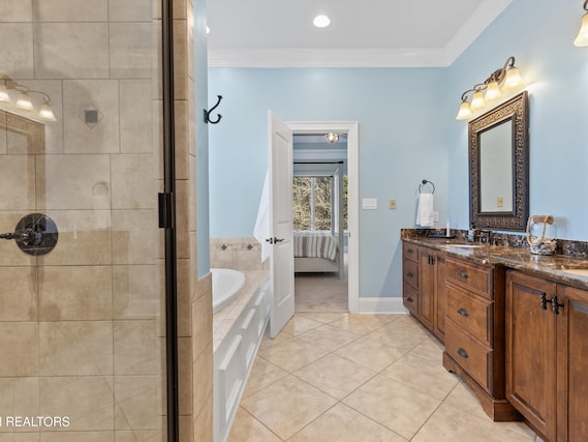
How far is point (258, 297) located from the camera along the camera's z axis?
247cm

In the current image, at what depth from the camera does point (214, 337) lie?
1461 mm

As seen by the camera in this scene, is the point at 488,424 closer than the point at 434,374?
Yes

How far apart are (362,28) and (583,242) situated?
2486 mm

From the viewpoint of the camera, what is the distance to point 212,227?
3236 mm

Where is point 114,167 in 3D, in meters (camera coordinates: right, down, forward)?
(-0.56, -0.17, 0.92)

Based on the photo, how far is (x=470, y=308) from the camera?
1.63m

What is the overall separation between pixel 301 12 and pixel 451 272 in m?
2.49

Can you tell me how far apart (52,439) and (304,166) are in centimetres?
557

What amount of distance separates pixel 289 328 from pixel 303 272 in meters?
2.46

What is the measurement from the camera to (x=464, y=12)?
245 cm

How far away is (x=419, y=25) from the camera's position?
262cm

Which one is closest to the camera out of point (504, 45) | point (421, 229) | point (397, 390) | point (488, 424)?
point (488, 424)

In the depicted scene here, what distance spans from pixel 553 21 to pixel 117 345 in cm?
289

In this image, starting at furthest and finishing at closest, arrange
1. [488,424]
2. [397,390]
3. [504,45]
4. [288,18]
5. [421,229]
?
[421,229] → [288,18] → [504,45] → [397,390] → [488,424]

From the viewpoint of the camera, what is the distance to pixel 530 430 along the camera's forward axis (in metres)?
1.38

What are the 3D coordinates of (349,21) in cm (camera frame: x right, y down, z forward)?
(52, -184, 258)

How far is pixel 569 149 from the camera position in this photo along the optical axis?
1600 millimetres

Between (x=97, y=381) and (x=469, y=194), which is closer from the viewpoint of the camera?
(x=97, y=381)

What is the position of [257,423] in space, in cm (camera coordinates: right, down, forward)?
(-19, 107, 149)

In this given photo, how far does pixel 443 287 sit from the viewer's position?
2.16m

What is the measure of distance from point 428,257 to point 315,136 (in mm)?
3680

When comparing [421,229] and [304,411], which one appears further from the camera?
[421,229]
